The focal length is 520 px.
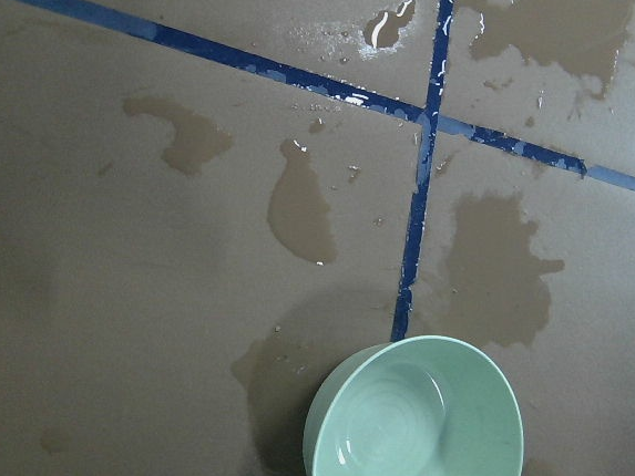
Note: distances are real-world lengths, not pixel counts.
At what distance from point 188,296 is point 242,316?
0.03m

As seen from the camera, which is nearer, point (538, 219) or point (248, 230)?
point (248, 230)

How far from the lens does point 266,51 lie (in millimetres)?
271

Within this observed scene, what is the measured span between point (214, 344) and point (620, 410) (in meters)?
0.29

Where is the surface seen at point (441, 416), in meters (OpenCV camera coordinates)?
(0.071, 0.102, 0.295)

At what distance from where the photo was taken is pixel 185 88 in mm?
256

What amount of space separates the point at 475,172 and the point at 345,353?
13.7 cm

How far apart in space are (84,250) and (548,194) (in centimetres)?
27.8

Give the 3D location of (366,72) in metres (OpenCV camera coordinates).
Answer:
(0.028, -0.094, 0.292)

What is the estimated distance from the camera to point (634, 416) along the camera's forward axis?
359 millimetres

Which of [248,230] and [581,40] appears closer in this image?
[248,230]

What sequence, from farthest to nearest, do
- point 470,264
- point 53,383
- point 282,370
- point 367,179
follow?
point 470,264
point 367,179
point 282,370
point 53,383

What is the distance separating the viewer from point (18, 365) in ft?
0.75

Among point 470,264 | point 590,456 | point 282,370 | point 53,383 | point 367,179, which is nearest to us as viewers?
point 53,383

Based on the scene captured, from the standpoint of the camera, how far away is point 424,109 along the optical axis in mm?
304

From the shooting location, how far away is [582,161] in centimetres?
34.8

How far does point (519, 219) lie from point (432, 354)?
115mm

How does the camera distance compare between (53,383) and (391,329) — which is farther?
(391,329)

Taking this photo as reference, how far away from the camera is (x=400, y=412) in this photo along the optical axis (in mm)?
288

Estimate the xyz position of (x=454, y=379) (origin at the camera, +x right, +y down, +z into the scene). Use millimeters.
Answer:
(75, 77, 282)

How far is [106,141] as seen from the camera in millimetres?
243

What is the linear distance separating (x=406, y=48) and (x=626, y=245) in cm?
21.2

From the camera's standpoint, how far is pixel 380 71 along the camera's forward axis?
0.29m
